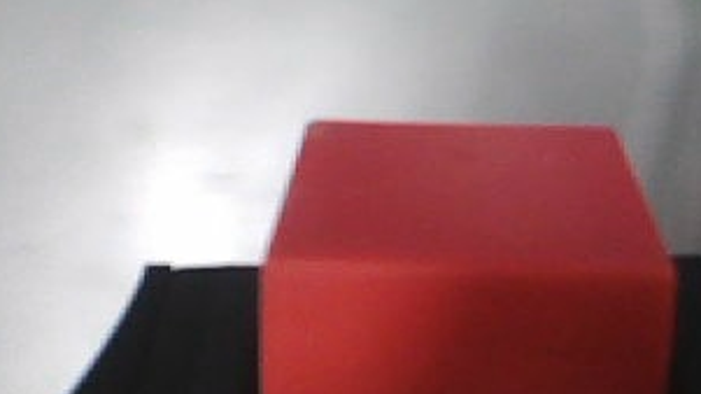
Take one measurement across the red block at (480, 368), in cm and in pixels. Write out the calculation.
Real size ≈ 3.1 cm
Opposite edges: (261, 363), (666, 373)
Size in the image = sqrt((666 - 261)^2 + (373 - 363)^2) = 405 px
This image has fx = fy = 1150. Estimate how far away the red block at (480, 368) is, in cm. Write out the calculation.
Distance from the camera = focal length * real size / size in the image = 1150 * 3.1 / 405 = 8.8 cm
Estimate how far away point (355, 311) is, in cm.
8.7
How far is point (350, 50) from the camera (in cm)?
24.1
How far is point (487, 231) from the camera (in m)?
0.093
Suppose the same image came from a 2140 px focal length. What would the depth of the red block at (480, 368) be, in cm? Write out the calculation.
Distance from the camera = focal length * real size / size in the image = 2140 * 3.1 / 405 = 16.4 cm
